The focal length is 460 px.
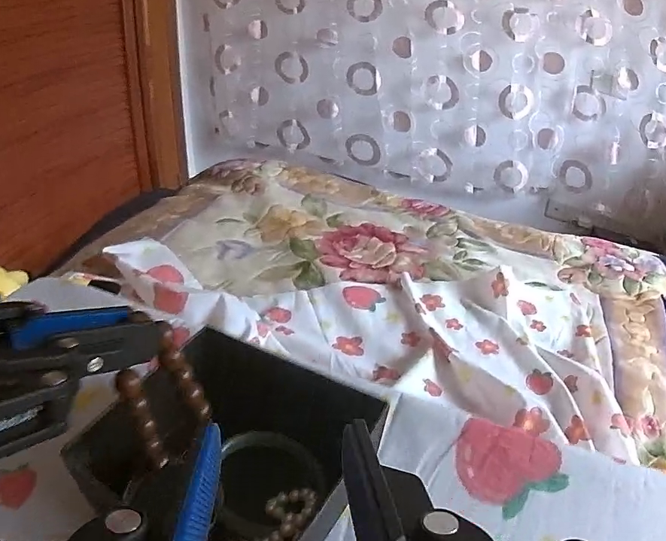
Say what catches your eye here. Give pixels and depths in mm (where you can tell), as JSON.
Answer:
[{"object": "box", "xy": [284, 384], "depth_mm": 267}, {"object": "bed", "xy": [433, 264], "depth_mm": 1029}, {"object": "bracelet", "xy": [164, 407]}, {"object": "floral cloth", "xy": [509, 535]}, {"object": "pale bead necklace", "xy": [277, 527]}, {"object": "dark bangle", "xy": [262, 460]}]

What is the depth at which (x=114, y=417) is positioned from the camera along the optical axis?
0.736 ft

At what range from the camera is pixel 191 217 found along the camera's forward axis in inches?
43.12

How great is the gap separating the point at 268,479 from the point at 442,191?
6.198 ft

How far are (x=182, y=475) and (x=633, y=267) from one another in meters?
1.25

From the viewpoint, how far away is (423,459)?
0.28 meters

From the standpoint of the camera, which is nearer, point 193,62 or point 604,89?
point 604,89

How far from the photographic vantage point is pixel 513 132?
1770mm

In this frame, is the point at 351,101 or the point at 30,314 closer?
the point at 30,314

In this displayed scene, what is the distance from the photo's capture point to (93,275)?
74.8 centimetres

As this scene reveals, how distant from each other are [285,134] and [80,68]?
4.070ft

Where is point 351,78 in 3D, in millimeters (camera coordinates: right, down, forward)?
(92, -827, 1882)

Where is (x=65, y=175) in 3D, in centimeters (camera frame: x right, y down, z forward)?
(-63.6, -24.6, 97.5)

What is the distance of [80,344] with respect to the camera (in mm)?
149

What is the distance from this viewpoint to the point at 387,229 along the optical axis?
3.825 ft

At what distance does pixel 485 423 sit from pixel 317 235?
84.5cm

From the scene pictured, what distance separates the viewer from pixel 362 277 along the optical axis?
0.96 m

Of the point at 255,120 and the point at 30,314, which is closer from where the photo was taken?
the point at 30,314
